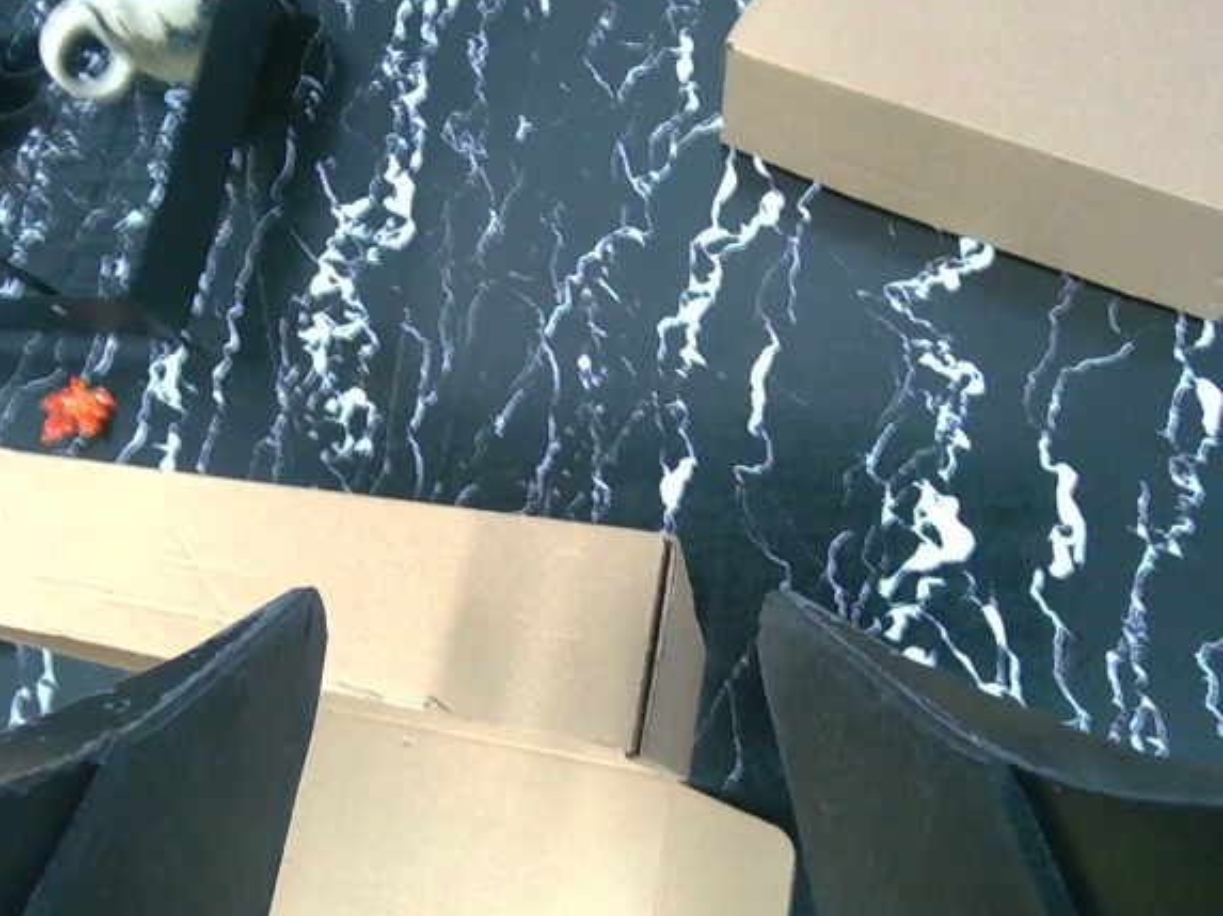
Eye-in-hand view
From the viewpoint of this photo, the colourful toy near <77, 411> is 0.511 metres away.
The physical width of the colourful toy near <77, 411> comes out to 0.045 metres.
